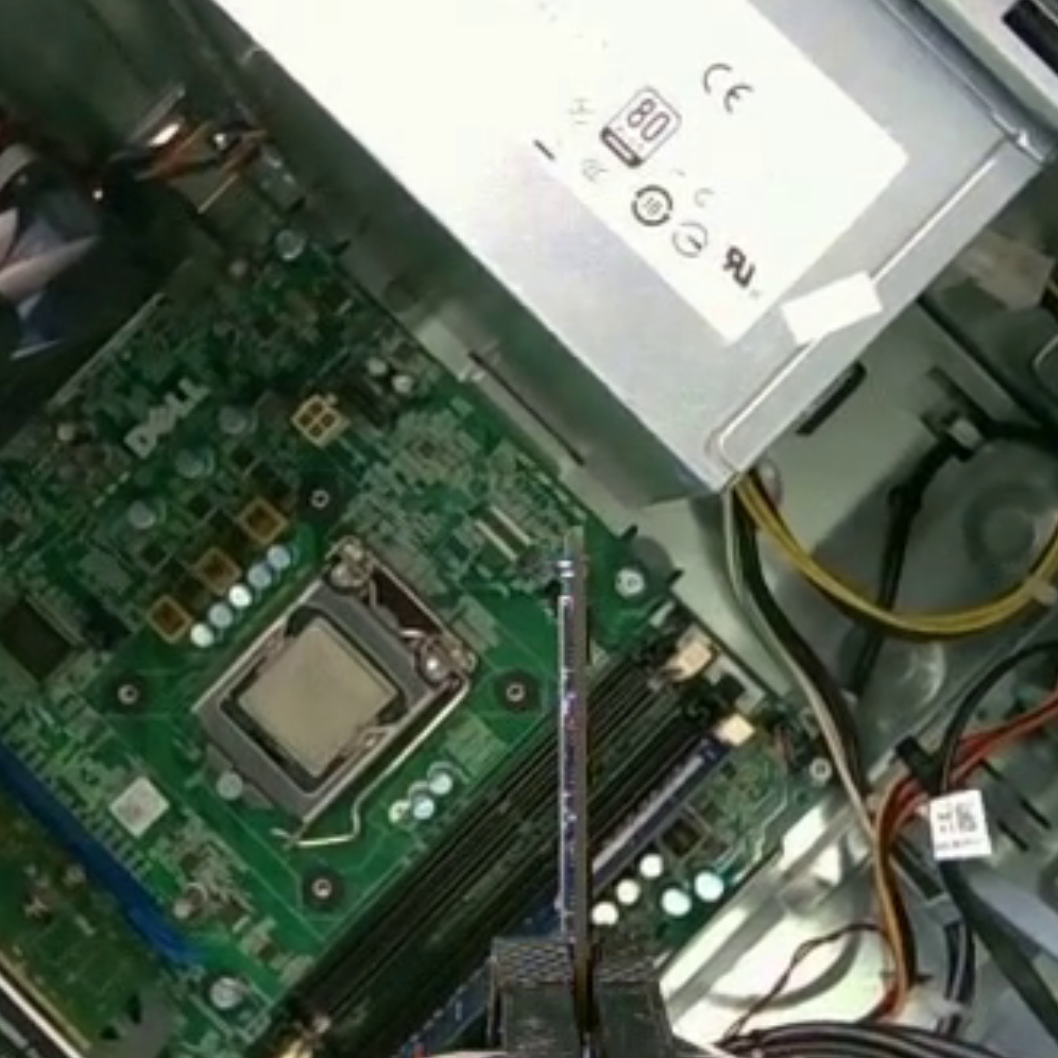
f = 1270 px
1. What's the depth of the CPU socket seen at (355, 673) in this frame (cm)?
34.0 centimeters
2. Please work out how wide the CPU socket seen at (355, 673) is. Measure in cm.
6.7 centimeters
